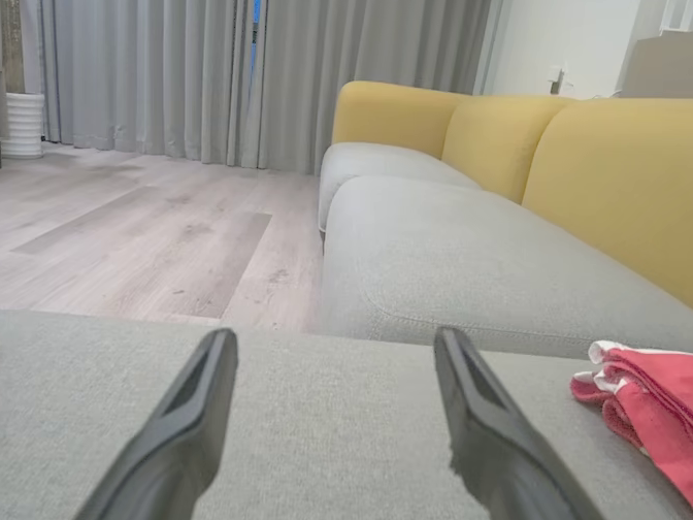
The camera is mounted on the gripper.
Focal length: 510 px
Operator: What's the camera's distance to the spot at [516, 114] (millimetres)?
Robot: 1840 millimetres
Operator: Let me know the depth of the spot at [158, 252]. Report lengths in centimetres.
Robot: 169.0 centimetres
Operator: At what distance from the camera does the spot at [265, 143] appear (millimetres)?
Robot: 3629 millimetres
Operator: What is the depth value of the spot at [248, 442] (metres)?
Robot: 0.286 metres
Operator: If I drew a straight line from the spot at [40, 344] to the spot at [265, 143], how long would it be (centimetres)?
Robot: 338.4 centimetres
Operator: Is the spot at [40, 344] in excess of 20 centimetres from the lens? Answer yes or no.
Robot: yes
